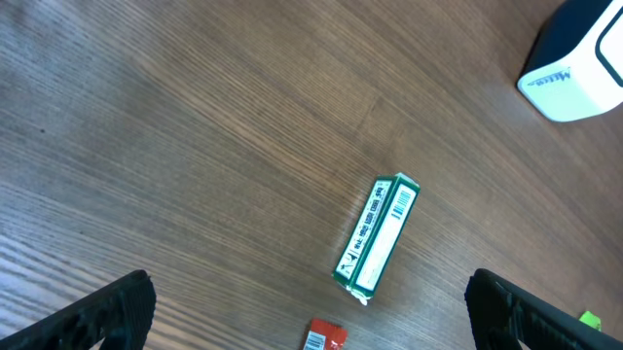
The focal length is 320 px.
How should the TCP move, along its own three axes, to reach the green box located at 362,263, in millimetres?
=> It's 38 millimetres right, 91 millimetres down and 113 millimetres forward.
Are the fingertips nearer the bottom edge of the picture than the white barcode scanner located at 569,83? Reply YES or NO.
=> YES.
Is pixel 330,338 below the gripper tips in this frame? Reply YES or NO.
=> YES.
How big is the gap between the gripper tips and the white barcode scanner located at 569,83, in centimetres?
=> It's 35.5 centimetres.
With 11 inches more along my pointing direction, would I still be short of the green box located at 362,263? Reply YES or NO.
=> NO.
